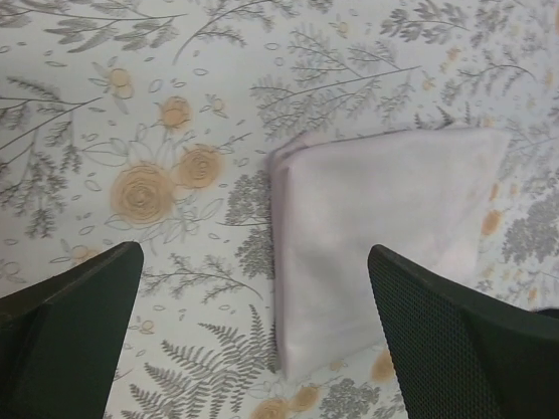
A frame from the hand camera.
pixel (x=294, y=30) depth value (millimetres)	274
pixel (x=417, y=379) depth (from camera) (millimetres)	107
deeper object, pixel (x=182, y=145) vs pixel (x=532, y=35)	pixel (x=532, y=35)
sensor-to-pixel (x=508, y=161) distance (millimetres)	460
